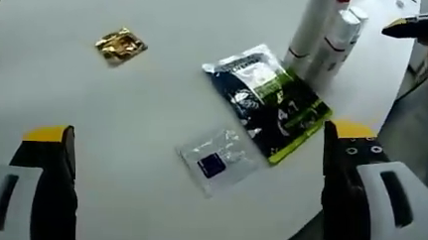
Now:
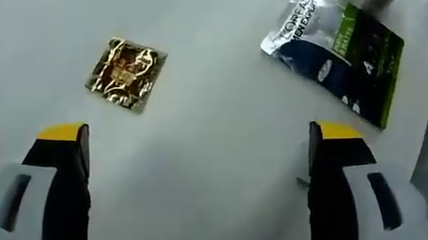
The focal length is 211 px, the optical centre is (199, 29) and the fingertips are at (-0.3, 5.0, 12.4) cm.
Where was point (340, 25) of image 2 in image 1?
[271, 78]
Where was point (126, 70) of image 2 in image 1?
[121, 45]
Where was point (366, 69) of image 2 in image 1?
[278, 115]
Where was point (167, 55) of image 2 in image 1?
[148, 48]
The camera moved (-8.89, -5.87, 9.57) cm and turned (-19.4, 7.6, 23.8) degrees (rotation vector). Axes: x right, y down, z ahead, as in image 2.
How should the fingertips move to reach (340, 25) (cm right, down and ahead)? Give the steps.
In image 1: (271, 78)
Lens distortion: too large to triangulate
Depth: about 19.2 cm
Right of the camera: about 15.3 cm
Down from the camera: about -0.5 cm
Offset = (right, down, depth) - fingertips = (15.3, -0.5, 19.2) - (-0.3, 5.0, 12.4) = (15.6, -5.5, 6.8) cm
Between the fingers? no
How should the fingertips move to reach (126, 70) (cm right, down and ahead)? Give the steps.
In image 1: (121, 45)
Lens distortion: small
Without the rotation = (121, 45) rotated by (19.4, -7.6, -23.8) degrees = (86, 12)
Disparity in y = 12 - 70 = -58 px
Pixels from centre = 12 - 29 = -17 px
Depth = (focal length * move down - pixels from centre * move ahead) / disparity = (211 * (-5.87) - (-17) * 9.57) / (-58) = (-1238.57 - (-162.69)) / (-58) = -1075.88 / (-58) = 18.5 cm
Right of the camera: about -6.8 cm
Down from the camera: about 3.9 cm
Offset = (right, down, depth) - fingertips = (-6.8, 3.9, 18.5) - (-0.3, 5.0, 12.4) = (-6.5, -1.1, 6.1) cm
Between the fingers? no
